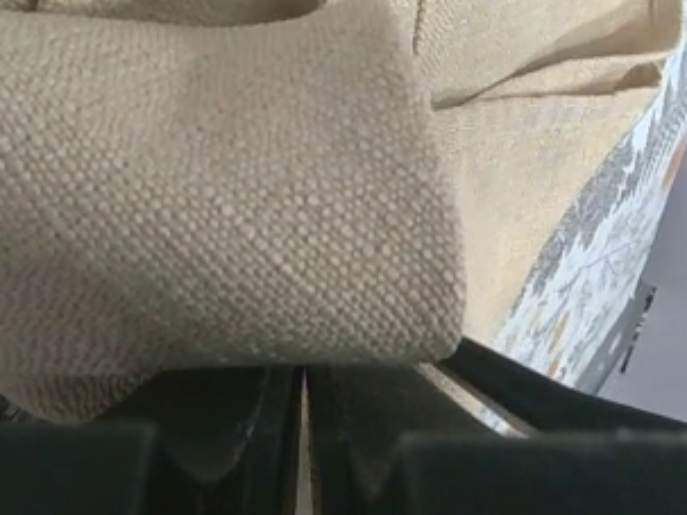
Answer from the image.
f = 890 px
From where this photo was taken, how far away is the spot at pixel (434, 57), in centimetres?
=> I'd say 18.1 centimeters.
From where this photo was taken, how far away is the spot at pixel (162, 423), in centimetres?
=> I'd say 8.0 centimeters.
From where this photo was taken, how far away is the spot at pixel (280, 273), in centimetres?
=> I'd say 8.4 centimeters.
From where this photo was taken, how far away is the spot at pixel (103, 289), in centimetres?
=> I'd say 8.3 centimeters.
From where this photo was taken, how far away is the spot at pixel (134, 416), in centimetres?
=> I'd say 8.2 centimeters.
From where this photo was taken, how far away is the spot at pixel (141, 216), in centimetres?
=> I'd say 8.0 centimeters.
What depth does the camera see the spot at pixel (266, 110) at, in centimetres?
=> Close to 9.0 centimeters.
